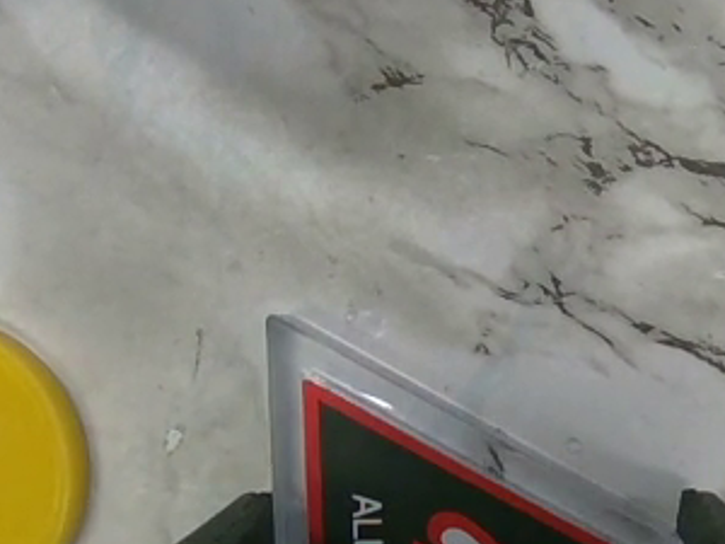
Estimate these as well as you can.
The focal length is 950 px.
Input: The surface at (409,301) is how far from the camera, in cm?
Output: Roughly 15.2cm.
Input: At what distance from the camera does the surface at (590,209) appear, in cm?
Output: Roughly 14.8cm.
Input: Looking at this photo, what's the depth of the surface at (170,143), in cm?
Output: Roughly 16.0cm.
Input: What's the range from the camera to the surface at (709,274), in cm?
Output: Roughly 14.4cm.
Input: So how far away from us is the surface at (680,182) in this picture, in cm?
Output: Roughly 14.5cm.
